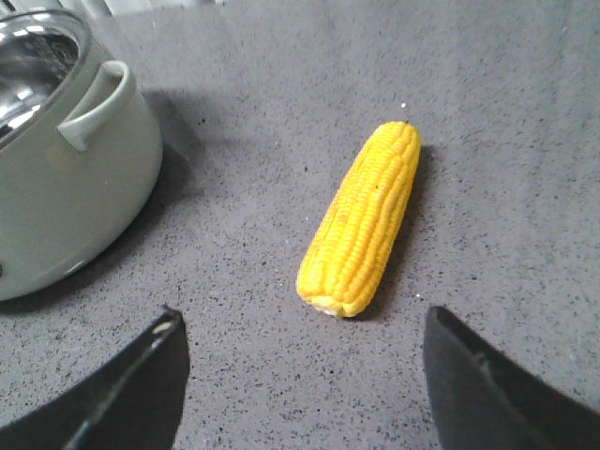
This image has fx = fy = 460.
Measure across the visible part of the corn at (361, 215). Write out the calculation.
Actual size ≈ 4.8 cm
Opposite edges: (331, 202), (397, 232)
Size in the image = √((397 − 331)² + (232 − 202)²) = 72 px
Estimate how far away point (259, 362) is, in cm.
30.3
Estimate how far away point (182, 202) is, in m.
0.413
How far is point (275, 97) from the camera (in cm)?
47.4
